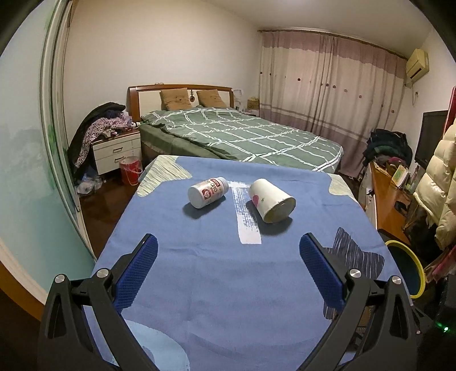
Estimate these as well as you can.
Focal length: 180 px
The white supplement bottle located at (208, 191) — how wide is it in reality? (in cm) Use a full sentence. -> Side to side, the width of the white supplement bottle located at (208, 191) is about 4.5 cm.
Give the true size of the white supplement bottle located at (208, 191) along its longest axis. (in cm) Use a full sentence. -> In the real world, the longest dimension of the white supplement bottle located at (208, 191) is about 9.1 cm.
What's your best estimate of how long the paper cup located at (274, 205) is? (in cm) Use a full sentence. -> At its longest, the paper cup located at (274, 205) measures roughly 10.0 cm.
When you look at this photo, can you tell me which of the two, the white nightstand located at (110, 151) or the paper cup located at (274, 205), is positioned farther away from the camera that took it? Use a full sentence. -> Seen from the camera, of the white nightstand located at (110, 151) and the paper cup located at (274, 205) the further one is the white nightstand.
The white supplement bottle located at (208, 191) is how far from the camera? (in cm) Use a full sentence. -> The scene depth at the white supplement bottle located at (208, 191) is 34.4 cm.
